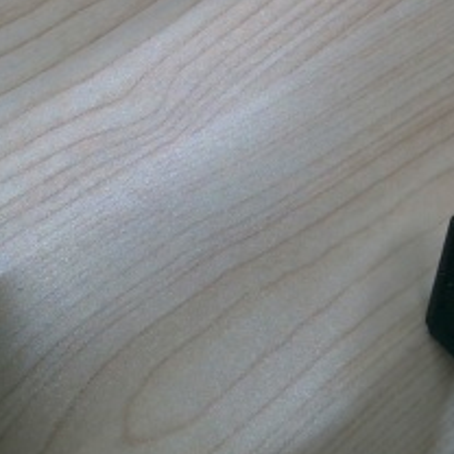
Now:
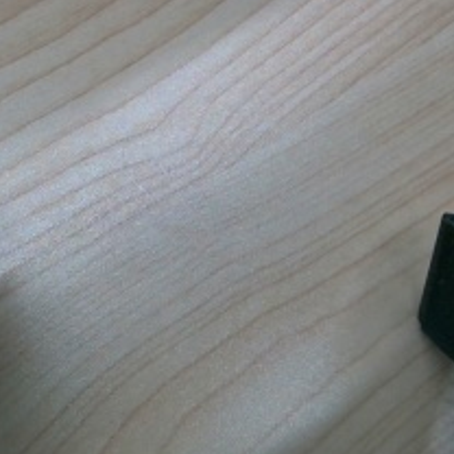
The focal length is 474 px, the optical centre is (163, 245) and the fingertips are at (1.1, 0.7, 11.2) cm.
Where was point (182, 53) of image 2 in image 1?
[149, 25]
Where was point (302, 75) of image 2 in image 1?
[267, 43]
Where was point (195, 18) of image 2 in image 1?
out of view
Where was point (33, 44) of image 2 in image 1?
[4, 19]
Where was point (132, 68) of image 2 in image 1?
[100, 41]
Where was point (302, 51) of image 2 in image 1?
[267, 20]
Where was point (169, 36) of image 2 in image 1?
[137, 9]
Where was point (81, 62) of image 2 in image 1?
[51, 35]
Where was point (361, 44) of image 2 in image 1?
[326, 13]
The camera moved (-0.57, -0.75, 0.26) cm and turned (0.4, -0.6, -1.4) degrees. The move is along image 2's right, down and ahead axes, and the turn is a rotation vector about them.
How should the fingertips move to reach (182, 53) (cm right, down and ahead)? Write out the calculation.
Match in image 1: (149, 25)
Lens distortion: small
Without the rotation = (149, 25) rotated by (-0.4, 0.6, 1.4) degrees = (159, 29)
Shift in y = 29 - 53 = -24 px
Pixels from centre = 29 - 245 = -216 px
Depth = (focal length * move down - pixels from centre * move ahead) / shift = (474 * (-0.75) - (-216) * 0.26) / (-24) = (-355.5 - (-56.16)) / (-24) = -299.34 / (-24) = 12.5 cm
Right of the camera = (x - centre x) * depth / focal length = (182 - 163) * 12.5 / 474 = 0.5 cm
Down from the camera = (y - centre y) * depth / focal length = (53 - 245) * 12.5 / 474 = -5.1 cm
Offset = (right, down, depth) - fingertips = (0.5, -5.1, 12.5) - (1.1, 0.7, 11.2) = (-0.6, -5.8, 1.3) cm
Between the fingers? no
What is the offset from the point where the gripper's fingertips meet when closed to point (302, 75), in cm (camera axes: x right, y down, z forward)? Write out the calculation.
Match in image 1: (267, 43)
Lens distortion: small
Without the rotation = (267, 43) rotated by (-0.4, 0.6, 1.4) degrees = (277, 49)
Shift in y = 49 - 75 = -26 px
Pixels from centre = 49 - 245 = -196 px
Depth = (focal length * move down - pixels from centre * move ahead) / shift = (474 * (-0.75) - (-196) * 0.26) / (-26) = (-355.5 - (-50.96)) / (-26) = -304.54 / (-26) = 11.7 cm
Right of the camera = (x - centre x) * depth / focal length = (302 - 163) * 11.7 / 474 = 3.4 cm
Down from the camera = (y - centre y) * depth / focal length = (75 - 245) * 11.7 / 474 = -4.2 cm
Offset = (right, down, depth) - fingertips = (3.4, -4.2, 11.7) - (1.1, 0.7, 11.2) = (2.3, -4.9, 0.5) cm
Between the fingers? no
